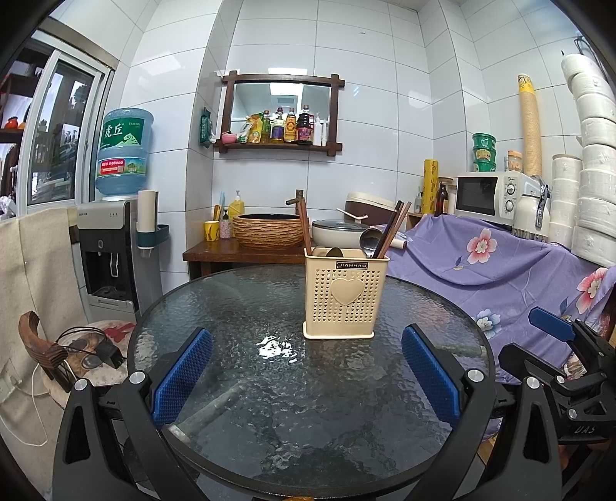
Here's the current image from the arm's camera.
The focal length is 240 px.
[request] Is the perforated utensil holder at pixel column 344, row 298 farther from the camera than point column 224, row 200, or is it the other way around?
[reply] Point column 224, row 200.
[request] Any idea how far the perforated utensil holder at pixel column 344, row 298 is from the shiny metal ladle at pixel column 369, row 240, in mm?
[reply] 120 mm.
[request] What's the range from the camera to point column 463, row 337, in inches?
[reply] 16.0 in.
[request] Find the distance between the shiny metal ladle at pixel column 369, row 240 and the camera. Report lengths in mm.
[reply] 429 mm.
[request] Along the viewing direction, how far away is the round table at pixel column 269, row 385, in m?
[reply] 0.297 m.
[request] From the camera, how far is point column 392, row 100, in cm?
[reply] 129.2 cm.
